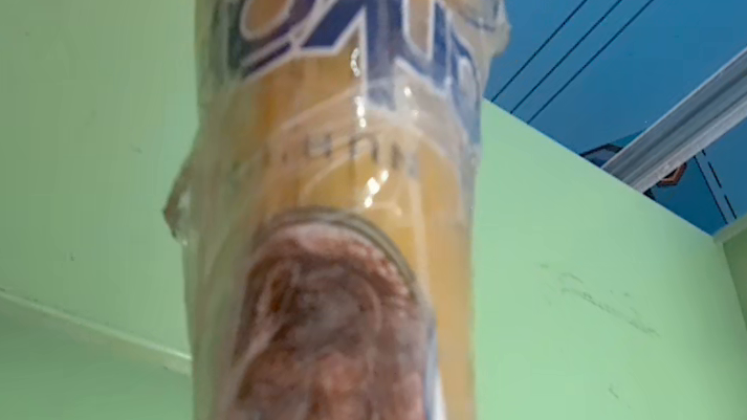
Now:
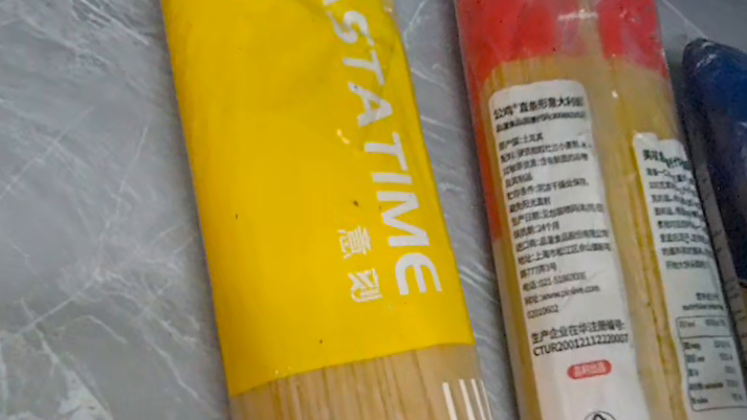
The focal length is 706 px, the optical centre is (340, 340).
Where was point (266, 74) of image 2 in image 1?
out of view
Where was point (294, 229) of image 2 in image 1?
out of view
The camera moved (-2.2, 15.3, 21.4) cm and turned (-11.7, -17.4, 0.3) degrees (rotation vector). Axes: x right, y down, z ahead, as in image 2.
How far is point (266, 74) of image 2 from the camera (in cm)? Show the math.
Same point in image 1: out of view, so can't triangulate
Estimated depth ≈ 22.1 cm
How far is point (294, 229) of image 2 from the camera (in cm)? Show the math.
Same point in image 1: out of view, so can't triangulate
Estimated depth ≈ 21.0 cm
